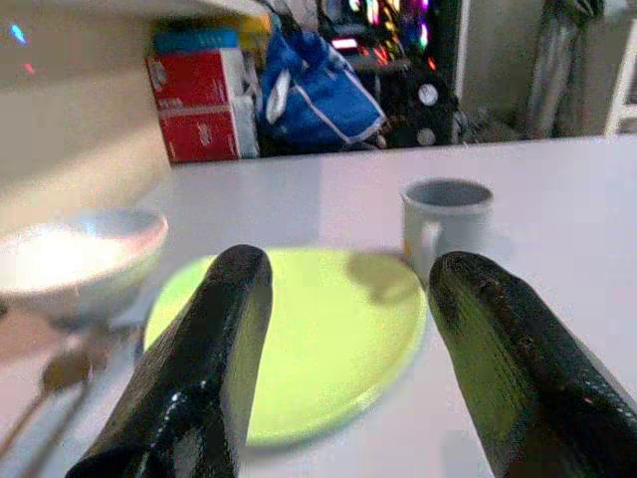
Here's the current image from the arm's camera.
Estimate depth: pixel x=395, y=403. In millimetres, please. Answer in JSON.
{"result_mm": 246}
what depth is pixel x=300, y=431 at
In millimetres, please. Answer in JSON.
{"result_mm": 228}
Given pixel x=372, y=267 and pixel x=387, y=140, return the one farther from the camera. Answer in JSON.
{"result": "pixel x=387, y=140"}
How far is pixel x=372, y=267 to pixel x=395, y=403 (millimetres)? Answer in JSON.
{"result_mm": 146}
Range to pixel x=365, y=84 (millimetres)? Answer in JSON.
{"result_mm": 1098}
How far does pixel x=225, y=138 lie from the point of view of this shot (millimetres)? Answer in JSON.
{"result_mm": 836}
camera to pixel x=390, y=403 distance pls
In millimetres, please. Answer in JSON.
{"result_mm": 246}
